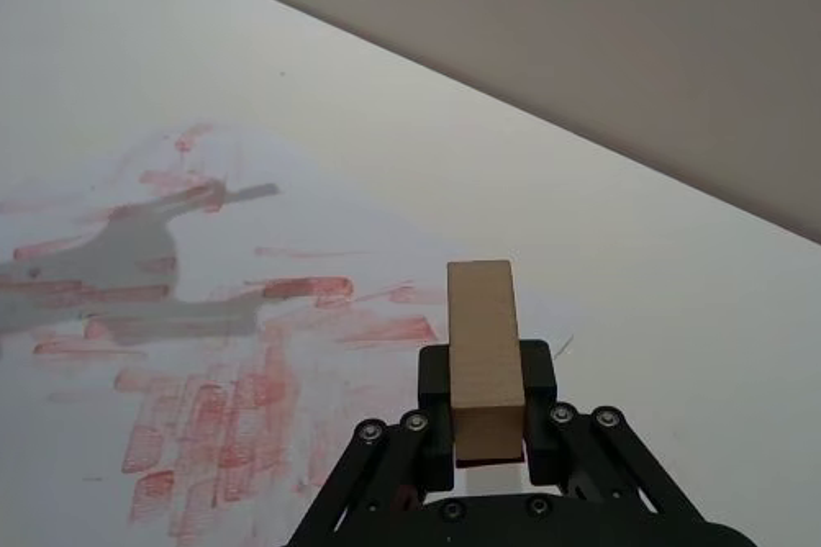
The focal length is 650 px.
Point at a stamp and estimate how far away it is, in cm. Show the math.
Position in the image: (482, 352)
Edge pixels: (481, 260), (491, 465)
Apparent span = sqrt((491 - 481)^2 + (465 - 260)^2) = 205 px
Physical span: about 5.0 cm
Distance from the camera = focal length * physical span / apparent span = 650 * 5.0 / 205 = 15.9 cm
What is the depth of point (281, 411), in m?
0.246
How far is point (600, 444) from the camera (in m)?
0.139
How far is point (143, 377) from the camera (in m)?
0.254
